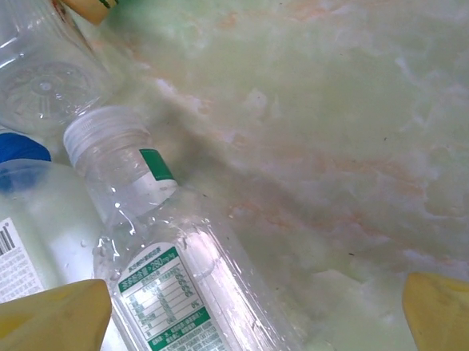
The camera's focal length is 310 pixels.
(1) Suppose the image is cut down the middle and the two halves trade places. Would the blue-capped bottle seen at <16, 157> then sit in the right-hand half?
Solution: yes
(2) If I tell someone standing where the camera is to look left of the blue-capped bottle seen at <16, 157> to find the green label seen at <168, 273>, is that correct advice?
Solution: no
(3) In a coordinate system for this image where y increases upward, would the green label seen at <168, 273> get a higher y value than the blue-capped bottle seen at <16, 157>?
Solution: no
